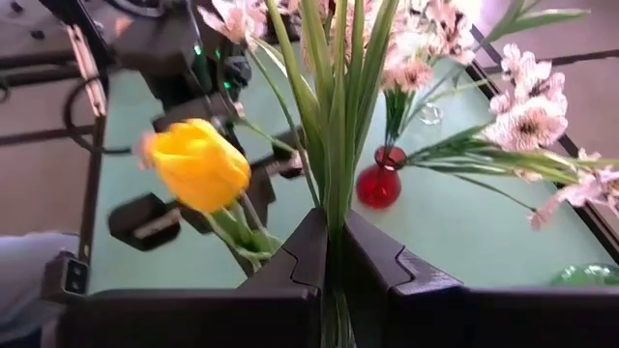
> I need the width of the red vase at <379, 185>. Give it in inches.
Best guess: 2.3 inches.
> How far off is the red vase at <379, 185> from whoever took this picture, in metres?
Maybe 0.462 metres.
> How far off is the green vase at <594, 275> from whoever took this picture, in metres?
Close to 0.381 metres.
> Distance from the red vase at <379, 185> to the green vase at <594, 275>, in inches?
Estimated: 11.0 inches.
